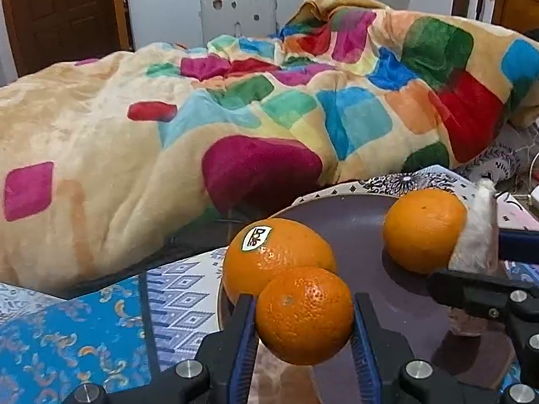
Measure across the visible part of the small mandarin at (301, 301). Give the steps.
Real size ≈ 3.2 cm
Opposite edges: (294, 267), (316, 364)
Size in pixels = √((316 − 294)² + (364 − 267)²) = 99 px
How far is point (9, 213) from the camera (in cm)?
34.9
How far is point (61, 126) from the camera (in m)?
0.459
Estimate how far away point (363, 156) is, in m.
0.502
